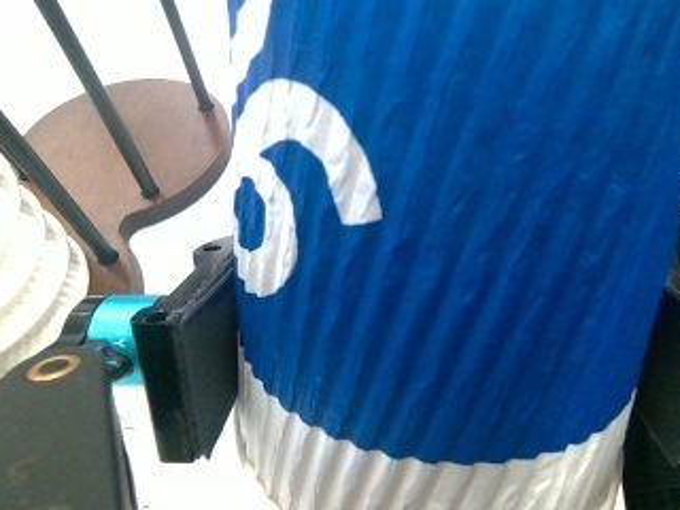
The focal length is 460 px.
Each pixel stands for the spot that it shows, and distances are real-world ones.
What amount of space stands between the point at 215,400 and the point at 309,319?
1.15 inches

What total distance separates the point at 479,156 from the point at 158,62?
31.5 cm

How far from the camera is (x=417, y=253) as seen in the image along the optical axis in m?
0.055

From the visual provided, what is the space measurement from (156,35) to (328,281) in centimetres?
33.9

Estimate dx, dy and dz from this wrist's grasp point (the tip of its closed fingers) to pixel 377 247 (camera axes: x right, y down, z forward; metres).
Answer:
(-0.015, -0.008, -0.056)

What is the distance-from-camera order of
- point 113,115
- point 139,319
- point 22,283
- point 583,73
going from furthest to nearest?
1. point 113,115
2. point 22,283
3. point 139,319
4. point 583,73

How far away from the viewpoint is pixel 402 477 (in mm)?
65

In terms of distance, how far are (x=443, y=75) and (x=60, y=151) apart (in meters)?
0.251

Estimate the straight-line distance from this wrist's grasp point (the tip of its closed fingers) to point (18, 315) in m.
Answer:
0.134

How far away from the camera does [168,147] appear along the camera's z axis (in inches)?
9.54

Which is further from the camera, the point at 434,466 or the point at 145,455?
the point at 145,455

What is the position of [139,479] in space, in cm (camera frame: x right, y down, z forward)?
(-6.7, 7.5, 16.0)

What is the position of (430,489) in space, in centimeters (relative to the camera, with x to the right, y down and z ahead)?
(1.3, 3.4, 6.5)

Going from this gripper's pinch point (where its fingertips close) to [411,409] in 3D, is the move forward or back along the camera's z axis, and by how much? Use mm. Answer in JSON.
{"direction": "back", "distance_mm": 51}

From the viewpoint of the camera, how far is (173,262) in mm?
213

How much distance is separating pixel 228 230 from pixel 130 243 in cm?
4.4

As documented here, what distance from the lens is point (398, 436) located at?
0.063 metres

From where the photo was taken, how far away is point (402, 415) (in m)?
0.062

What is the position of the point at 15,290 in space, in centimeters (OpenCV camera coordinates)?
(-10.4, 1.1, 15.7)

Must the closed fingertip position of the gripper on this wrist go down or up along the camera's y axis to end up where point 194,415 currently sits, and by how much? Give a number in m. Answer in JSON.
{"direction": "down", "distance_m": 0.018}

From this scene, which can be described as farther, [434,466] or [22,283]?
[22,283]

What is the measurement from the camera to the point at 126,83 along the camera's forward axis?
0.279 m

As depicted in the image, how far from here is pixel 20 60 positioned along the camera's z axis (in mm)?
322

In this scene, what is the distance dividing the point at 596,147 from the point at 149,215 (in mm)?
211

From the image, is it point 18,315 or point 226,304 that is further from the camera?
point 18,315

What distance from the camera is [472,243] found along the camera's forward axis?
0.172 feet

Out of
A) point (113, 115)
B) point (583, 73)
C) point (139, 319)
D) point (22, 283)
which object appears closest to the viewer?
point (583, 73)
